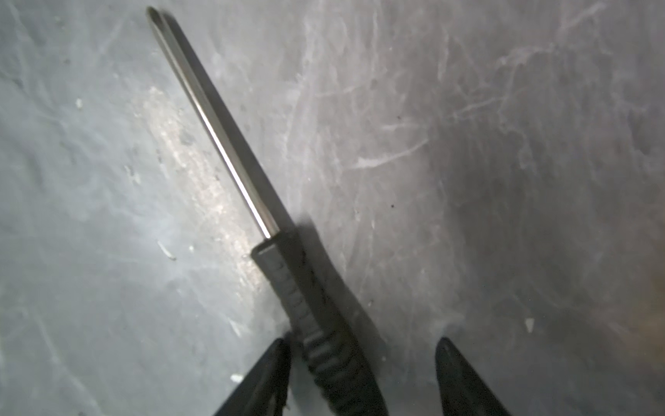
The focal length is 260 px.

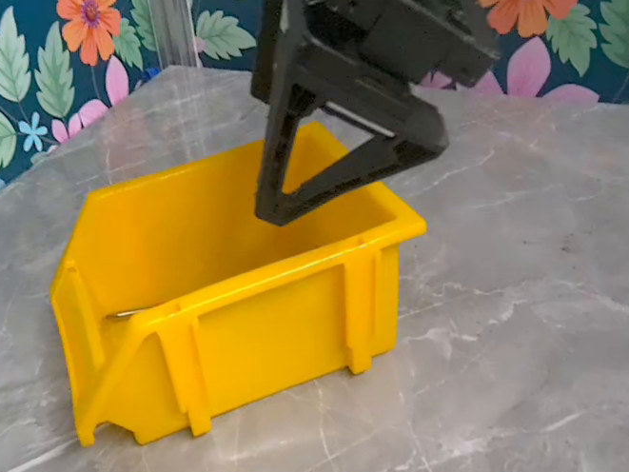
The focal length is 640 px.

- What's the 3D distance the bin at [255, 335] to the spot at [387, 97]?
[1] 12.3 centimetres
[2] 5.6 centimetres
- 1
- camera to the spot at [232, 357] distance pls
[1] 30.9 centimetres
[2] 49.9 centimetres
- 1
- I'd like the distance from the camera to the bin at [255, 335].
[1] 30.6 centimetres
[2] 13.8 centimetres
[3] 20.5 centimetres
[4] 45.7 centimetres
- 1
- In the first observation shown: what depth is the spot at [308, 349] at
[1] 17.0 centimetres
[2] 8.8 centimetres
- 2
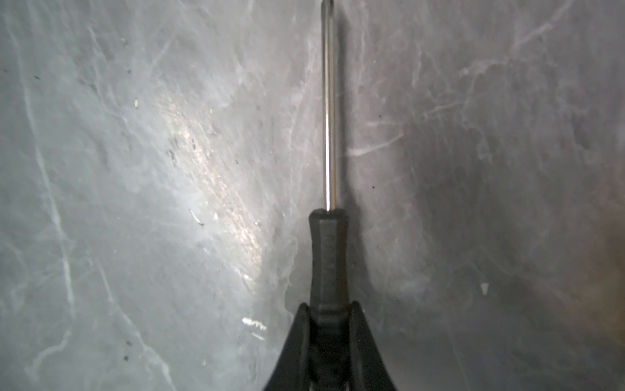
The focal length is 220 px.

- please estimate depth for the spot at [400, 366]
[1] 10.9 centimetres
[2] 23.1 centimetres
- 1
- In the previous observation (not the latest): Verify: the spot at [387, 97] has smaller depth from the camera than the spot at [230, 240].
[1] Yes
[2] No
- 1
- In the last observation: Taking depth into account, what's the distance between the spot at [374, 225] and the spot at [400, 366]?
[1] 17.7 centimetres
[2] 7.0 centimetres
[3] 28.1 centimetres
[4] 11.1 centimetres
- 2
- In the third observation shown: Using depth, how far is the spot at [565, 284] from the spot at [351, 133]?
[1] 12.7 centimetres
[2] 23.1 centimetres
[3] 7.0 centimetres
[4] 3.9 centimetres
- 1
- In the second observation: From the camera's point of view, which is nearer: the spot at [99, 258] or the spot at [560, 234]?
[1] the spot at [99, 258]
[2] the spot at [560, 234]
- 1
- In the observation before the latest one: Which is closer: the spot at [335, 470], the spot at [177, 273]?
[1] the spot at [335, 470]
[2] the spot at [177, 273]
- 1
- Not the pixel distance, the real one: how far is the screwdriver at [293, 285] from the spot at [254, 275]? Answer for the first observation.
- 1.7 centimetres
